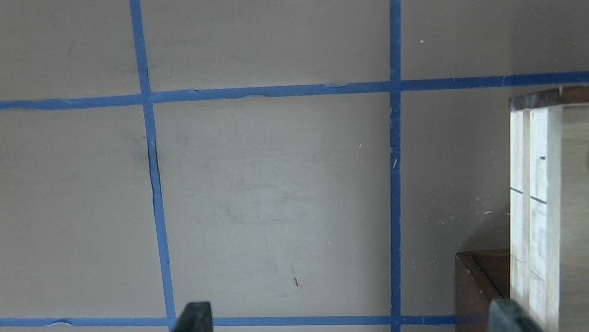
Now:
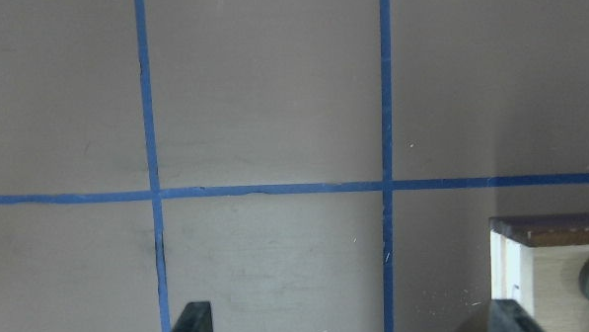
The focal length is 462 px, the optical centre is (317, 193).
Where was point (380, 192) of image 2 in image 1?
[387, 93]
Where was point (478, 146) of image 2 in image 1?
[494, 41]
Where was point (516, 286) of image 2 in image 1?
[542, 157]
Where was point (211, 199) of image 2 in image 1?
[207, 102]
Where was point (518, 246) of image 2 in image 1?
[546, 111]
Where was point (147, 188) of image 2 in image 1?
[137, 91]
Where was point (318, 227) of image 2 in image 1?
[321, 132]
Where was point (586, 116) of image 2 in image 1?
out of view
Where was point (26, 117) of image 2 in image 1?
[3, 14]
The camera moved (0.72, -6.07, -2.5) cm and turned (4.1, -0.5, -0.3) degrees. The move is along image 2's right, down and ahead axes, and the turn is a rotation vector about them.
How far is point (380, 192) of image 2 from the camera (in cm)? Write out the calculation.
Match in image 1: (387, 93)
Lens distortion: small
Without the rotation = (387, 93) rotated by (-4.1, 0.5, 0.3) degrees = (391, 127)
Shift in y = 127 - 192 = -65 px
Pixels from centre = 127 - 193 = -66 px
Depth = (focal length × move down - pixels from centre × move ahead) / shift = (462 × (-6.07) - (-66) × (-2.5)) / (-65) = (-2804.34 - 165) / (-65) = -2969.34 / (-65) = 45.7 cm
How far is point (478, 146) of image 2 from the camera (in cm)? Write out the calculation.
Match in image 1: (494, 41)
Lens distortion: small
Without the rotation = (494, 41) rotated by (-4.1, 0.5, 0.3) degrees = (496, 77)
Shift in y = 77 - 146 = -69 px
Pixels from centre = 77 - 193 = -116 px
Depth = (focal length × move down - pixels from centre × move ahead) / shift = (462 × (-6.07) - (-116) × (-2.5)) / (-69) = (-2804.34 - 290) / (-69) = -3094.34 / (-69) = 44.8 cm
